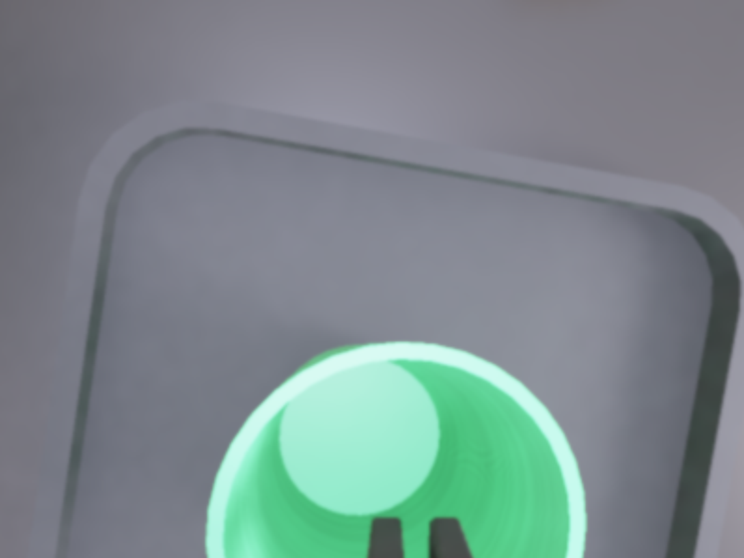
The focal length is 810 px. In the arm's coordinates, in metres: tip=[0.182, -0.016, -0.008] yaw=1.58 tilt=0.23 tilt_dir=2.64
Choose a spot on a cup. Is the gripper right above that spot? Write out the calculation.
Cup: pixel (405, 471)
Going straight down, the gripper lands at: (374, 452)
Gap right in the picture ≈ 0.009 m
Gap up in the picture ≈ -0.006 m
Picture right, in the arm's axes = (cos(yaw), sin(yaw)) = (cos(1.58), sin(1.58)) = (-0.009, 1.000)
Picture up, in the arm's axes = (-sin(yaw), cos(yaw)) = (-1.000, -0.009)
Move = gap right * picture right + gap up * picture up = 0.009 * (-0.009, 1.000) + (-0.006) * (-1.000, -0.009) = (0.006, 0.009) m
New position = tip + move = (0.182, -0.016) + (0.006, 0.009) = (0.188, -0.007) m
Length of the move = sqrt(0.006^2 + 0.009^2) = 0.011 m
Lined up (within 0.02 m)? 0.011 < 0.02, so yes
